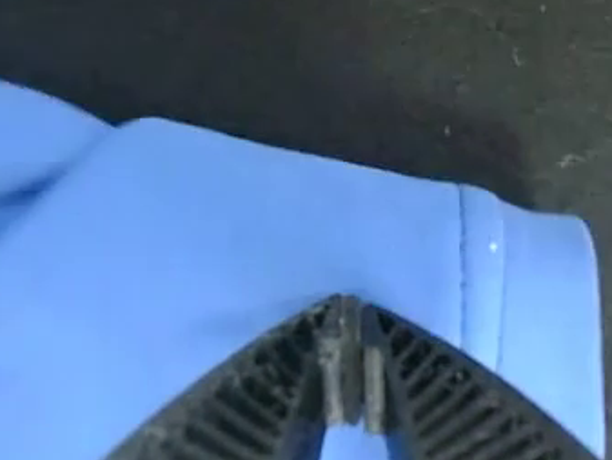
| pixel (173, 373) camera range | 14.7 centimetres |
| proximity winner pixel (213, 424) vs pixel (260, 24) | pixel (213, 424) |
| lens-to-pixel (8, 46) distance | 16.3 centimetres |
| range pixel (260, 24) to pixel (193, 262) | 5.0 centimetres |
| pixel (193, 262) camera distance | 14.6 centimetres |
